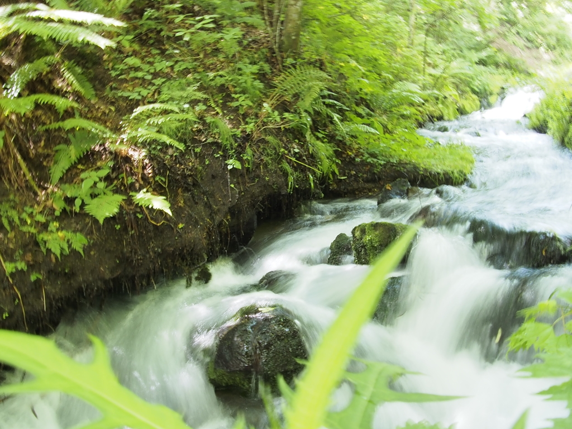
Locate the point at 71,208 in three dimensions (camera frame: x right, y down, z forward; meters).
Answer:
(-1.70, -0.05, 3.18)

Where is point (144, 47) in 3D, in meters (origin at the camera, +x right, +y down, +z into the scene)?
(-1.58, -1.87, 4.50)

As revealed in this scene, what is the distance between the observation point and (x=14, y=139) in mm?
3217

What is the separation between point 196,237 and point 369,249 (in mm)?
1734

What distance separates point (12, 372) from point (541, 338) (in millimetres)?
3576

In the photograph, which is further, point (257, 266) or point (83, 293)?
point (257, 266)

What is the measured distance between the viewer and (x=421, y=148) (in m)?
5.80

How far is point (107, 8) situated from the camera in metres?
4.11

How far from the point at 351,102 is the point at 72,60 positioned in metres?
3.56

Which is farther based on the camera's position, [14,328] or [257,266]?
[257,266]

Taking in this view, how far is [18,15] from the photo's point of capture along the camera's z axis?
330 centimetres

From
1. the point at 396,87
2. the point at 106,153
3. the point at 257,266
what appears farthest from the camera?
the point at 396,87

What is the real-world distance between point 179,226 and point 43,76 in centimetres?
177

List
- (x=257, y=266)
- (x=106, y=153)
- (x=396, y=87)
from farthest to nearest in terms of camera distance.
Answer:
(x=396, y=87), (x=257, y=266), (x=106, y=153)

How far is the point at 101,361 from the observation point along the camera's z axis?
1.24 feet

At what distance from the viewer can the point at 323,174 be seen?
5.11m

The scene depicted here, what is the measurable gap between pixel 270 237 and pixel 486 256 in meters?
2.43

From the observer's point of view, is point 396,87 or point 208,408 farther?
point 396,87

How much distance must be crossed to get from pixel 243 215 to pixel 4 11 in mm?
2698

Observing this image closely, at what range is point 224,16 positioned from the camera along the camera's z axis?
201 inches

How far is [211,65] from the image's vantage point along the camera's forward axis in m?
4.61

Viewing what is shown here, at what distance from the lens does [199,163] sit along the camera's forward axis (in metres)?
3.87

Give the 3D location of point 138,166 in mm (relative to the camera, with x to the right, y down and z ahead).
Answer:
(-1280, -419, 3482)
